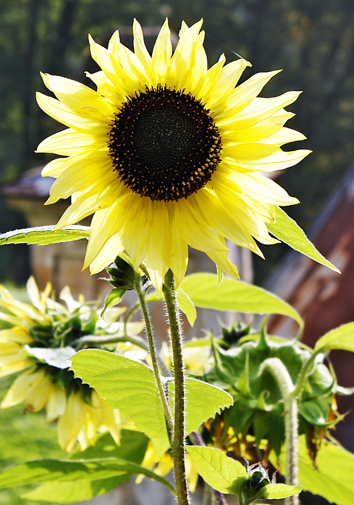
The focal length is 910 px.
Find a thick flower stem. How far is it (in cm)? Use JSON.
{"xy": [153, 357], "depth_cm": 46.6}
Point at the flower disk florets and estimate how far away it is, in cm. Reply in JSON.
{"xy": [164, 144], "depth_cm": 50.6}
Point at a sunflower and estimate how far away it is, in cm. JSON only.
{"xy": [168, 153], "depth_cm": 50.7}
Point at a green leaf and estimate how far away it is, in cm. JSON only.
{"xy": [234, 296], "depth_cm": 62.9}
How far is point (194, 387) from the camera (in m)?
0.500
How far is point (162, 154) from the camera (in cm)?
50.7
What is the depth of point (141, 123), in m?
0.502
